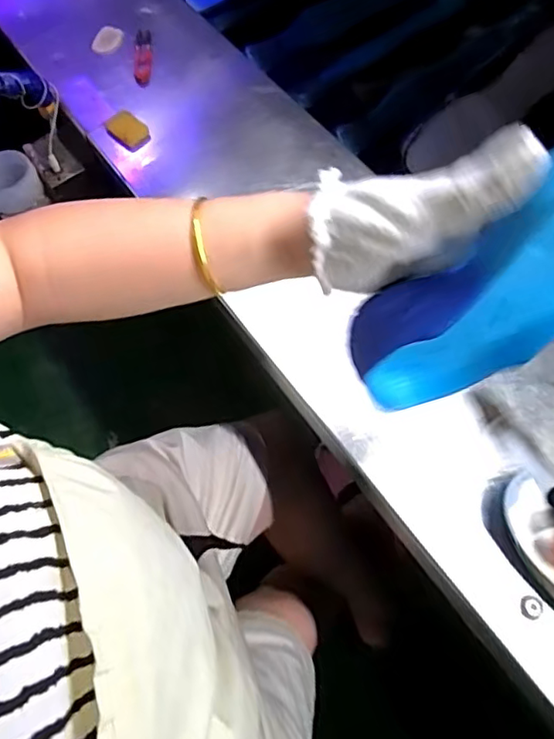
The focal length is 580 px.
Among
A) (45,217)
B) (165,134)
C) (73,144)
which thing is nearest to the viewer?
(45,217)

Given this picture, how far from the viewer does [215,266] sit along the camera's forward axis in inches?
13.34

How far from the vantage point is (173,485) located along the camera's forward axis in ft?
2.111

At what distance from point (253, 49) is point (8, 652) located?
31.17 inches

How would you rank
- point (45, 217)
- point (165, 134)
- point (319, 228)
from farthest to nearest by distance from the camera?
point (165, 134) → point (45, 217) → point (319, 228)

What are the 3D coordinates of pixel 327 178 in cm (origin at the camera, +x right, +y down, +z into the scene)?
(2.9, -10.7, 30.6)

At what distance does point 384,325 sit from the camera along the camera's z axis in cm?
34.0

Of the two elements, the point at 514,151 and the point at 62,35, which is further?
the point at 62,35

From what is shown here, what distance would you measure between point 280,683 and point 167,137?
59.3cm

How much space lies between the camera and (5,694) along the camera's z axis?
191 mm

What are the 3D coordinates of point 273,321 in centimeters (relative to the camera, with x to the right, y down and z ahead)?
(-1.0, -12.2, 127.3)

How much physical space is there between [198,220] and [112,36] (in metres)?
0.555

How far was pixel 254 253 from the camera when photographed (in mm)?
332

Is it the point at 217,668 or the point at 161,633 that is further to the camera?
the point at 217,668

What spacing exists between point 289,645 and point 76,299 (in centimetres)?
53.6

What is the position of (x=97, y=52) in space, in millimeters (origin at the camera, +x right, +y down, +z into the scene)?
(-245, -433, 692)

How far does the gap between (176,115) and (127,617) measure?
581mm

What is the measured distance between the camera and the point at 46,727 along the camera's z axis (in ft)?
0.666

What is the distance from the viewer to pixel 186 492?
650 millimetres

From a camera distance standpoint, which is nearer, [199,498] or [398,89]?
[199,498]

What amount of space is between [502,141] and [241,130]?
0.479 metres

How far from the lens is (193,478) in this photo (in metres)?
0.666

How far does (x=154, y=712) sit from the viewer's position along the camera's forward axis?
0.249 m
